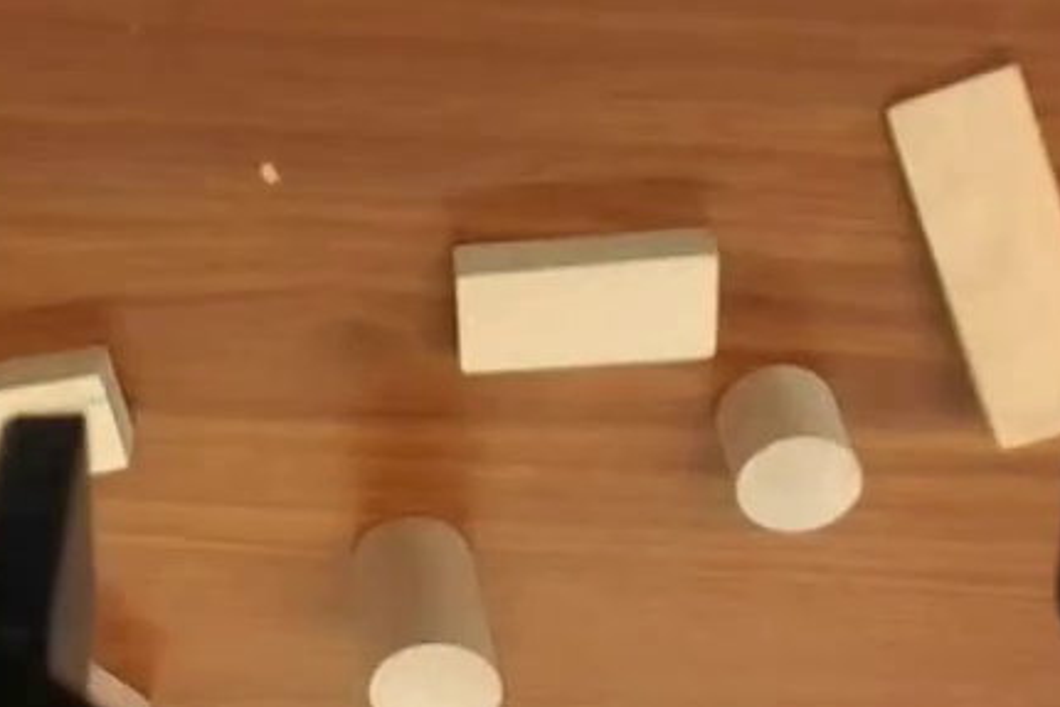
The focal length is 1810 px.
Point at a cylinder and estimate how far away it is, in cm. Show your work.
Position in the image: (782, 427)
Edges: (764, 367), (811, 528)
Size in pixels = sqrt((811 - 764)**2 + (528 - 367)**2) = 168 px
Actual size ~ 4.1 cm
Distance = focal length * actual size / size in pixels = 1810 * 4.1 / 168 = 44.2 cm
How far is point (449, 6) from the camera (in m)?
0.404
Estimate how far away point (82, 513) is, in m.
0.142
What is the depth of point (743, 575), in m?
0.486
